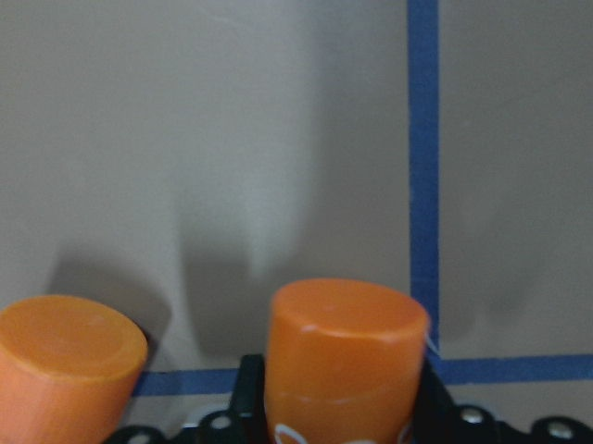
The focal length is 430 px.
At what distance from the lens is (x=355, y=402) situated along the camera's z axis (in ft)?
0.382

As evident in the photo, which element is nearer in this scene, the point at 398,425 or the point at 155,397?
the point at 398,425

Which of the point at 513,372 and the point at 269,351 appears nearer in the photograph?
the point at 269,351

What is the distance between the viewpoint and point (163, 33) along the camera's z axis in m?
0.143

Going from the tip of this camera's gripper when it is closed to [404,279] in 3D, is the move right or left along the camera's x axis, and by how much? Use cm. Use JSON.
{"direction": "right", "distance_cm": 2.5}

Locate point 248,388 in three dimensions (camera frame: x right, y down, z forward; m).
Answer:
(-0.015, 0.050, 0.130)

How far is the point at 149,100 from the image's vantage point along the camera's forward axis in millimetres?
147

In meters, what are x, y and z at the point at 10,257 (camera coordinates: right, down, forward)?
(-0.108, 0.013, 0.160)

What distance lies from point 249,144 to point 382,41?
5.5 cm

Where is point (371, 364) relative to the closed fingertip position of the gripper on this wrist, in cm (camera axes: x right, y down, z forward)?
(0.7, -1.9, -4.5)

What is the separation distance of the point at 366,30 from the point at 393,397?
0.372 ft

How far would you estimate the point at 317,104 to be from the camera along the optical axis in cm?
14.5

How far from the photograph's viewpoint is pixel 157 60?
0.145m

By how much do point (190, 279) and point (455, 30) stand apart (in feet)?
0.407

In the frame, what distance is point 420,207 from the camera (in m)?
0.149

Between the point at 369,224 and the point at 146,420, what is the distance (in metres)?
0.116

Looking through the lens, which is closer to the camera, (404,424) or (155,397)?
(404,424)

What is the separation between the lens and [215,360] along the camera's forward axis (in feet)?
0.533

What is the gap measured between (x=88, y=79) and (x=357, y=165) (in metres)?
0.097

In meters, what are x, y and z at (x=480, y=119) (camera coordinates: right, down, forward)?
(0.060, -0.035, 0.143)

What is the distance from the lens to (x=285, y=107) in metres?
0.145

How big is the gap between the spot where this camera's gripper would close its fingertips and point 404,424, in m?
0.040

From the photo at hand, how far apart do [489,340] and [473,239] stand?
1.52 inches

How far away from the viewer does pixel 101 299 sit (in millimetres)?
161
